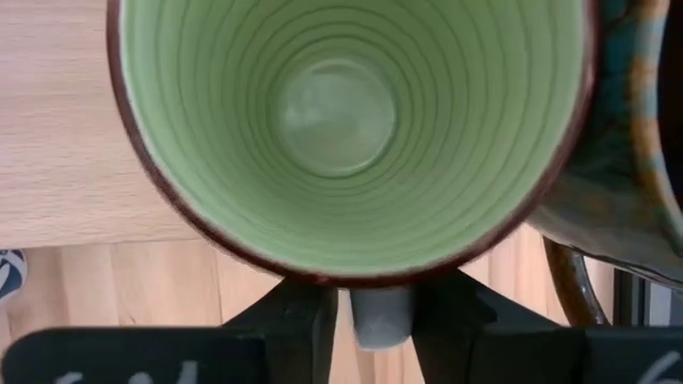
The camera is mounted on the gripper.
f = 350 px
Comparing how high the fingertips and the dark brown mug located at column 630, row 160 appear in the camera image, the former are lower.
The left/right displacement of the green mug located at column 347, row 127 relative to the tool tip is 0.7 cm to the left.
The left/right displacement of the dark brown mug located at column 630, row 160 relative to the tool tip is 4.4 cm to the right.
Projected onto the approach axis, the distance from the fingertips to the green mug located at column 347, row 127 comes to 2.7 cm.
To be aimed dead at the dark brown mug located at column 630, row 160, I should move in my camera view up.
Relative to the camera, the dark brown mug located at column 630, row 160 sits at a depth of 6.3 cm.
